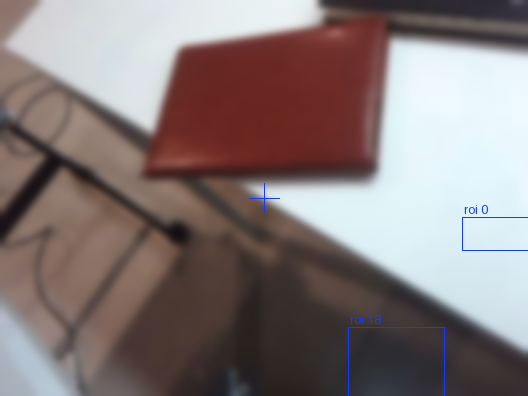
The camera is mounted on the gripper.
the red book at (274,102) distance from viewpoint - 431mm
